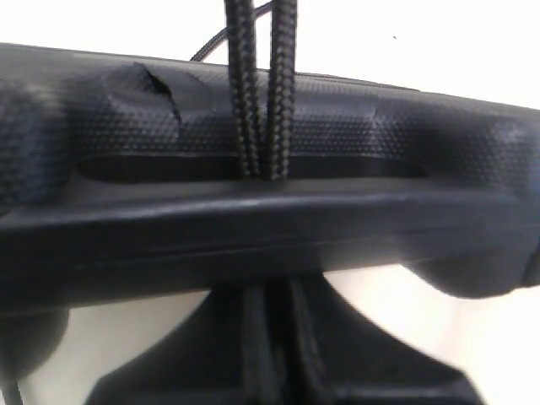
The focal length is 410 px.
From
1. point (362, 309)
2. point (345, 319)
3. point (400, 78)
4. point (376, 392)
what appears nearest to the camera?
point (376, 392)

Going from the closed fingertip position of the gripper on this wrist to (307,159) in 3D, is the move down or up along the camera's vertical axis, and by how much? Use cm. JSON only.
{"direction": "up", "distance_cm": 3.7}

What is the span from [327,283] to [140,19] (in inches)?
10.70

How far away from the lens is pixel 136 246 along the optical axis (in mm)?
71

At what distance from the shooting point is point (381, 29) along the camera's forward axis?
39.1 centimetres

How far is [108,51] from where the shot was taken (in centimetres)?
28.5

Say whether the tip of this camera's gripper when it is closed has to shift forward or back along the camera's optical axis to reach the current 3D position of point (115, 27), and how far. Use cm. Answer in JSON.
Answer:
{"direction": "forward", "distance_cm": 17.2}

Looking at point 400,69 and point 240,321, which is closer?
point 240,321

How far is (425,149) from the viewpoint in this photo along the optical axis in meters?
0.101

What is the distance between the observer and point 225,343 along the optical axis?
0.067 metres

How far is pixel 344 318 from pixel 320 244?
1.5 centimetres

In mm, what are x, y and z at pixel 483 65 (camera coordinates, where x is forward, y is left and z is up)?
(430, -220, 121)

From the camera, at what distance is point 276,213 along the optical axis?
0.255 ft

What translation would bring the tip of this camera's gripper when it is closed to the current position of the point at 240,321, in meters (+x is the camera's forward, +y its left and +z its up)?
(-0.044, 0.007, 0.007)

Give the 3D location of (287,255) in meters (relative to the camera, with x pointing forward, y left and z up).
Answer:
(0.083, -0.004, -0.014)

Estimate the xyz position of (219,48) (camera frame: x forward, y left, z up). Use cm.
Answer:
(31.9, 3.7, 10.4)

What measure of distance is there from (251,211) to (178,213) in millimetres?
13

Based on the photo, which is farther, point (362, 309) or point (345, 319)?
point (362, 309)

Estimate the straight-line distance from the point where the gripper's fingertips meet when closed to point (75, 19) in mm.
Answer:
253

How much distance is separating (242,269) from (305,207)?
1.7cm

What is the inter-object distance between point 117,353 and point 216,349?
19.9cm

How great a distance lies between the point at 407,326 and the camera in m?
0.311

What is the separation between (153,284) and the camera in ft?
0.249

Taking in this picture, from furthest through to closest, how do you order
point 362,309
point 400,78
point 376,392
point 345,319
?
point 400,78 → point 362,309 → point 345,319 → point 376,392

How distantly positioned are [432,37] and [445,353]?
291 mm

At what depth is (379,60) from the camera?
0.379 metres
